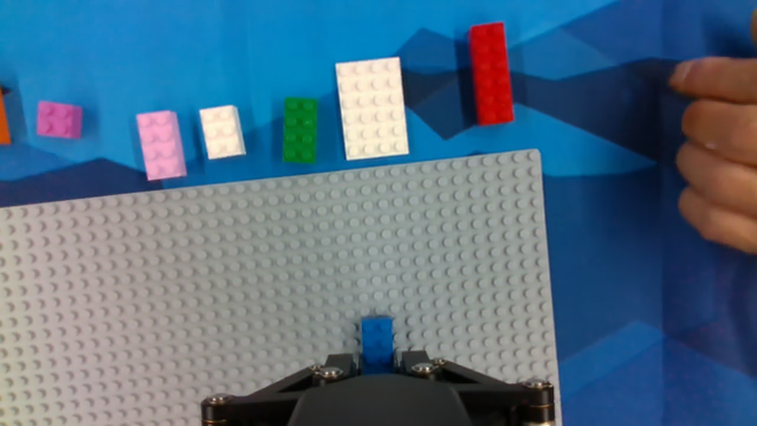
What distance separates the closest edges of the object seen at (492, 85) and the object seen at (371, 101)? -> 3.4 centimetres.
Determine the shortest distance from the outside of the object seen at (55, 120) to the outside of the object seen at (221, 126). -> 6.1 centimetres.
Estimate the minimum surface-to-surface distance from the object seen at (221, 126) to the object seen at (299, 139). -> 2.0 centimetres.
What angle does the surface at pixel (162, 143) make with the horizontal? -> 2°.
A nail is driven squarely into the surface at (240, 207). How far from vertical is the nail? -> 1°.
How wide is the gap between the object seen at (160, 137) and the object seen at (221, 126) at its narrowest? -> 1.1 centimetres.
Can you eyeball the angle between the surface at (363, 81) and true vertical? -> 90°.
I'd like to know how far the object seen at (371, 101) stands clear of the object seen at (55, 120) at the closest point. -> 12.9 centimetres.
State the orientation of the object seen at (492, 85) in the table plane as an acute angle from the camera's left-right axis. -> 82°.
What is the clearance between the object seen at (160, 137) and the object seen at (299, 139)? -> 4.8 centimetres.
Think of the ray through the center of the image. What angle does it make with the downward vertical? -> 5°.
